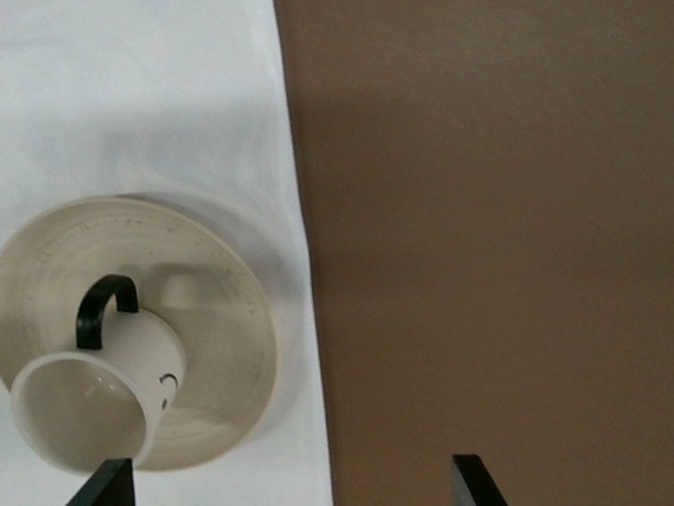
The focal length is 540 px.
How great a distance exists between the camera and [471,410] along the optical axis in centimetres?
42.6

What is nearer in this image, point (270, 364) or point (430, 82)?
point (430, 82)

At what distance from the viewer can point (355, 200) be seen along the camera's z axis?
15.13 inches

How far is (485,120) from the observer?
0.363 metres

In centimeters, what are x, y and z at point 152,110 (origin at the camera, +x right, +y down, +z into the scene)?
(-12.8, -9.9, 37.5)

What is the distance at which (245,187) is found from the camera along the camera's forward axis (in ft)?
1.265

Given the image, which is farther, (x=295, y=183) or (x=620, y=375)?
(x=620, y=375)

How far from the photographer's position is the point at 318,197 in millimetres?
386

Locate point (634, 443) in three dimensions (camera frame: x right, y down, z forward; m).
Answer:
(0.237, 0.152, 0.425)

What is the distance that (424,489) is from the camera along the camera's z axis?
45.1 cm

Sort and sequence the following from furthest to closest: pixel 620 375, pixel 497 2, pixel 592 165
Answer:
pixel 620 375 → pixel 592 165 → pixel 497 2

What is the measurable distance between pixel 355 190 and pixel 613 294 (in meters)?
0.202

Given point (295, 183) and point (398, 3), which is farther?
point (295, 183)

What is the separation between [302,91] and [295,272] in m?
0.128

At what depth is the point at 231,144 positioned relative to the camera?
0.378 meters

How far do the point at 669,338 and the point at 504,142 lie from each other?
19.4 centimetres

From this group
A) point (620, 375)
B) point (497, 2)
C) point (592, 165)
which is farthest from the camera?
point (620, 375)

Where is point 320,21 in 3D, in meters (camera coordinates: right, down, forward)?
(-0.011, -0.150, 0.353)

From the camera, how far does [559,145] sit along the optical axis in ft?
1.195

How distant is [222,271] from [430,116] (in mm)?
185

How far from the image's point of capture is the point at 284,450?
44.5cm

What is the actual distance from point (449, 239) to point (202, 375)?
0.219m

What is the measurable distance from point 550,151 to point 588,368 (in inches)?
6.67
